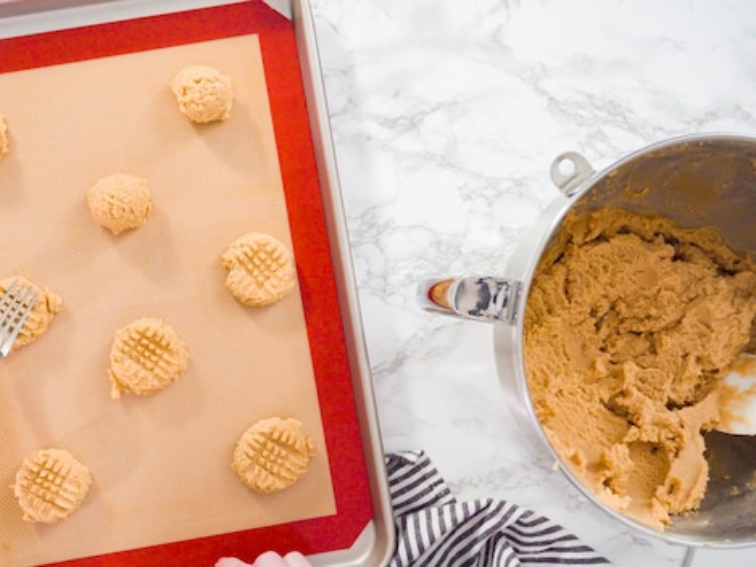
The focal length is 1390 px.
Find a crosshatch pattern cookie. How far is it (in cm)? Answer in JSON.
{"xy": [273, 455], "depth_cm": 98.3}
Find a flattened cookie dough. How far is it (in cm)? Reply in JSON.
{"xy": [33, 318], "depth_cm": 98.6}
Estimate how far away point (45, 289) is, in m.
1.00
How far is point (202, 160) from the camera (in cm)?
100.8
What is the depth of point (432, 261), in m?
1.04
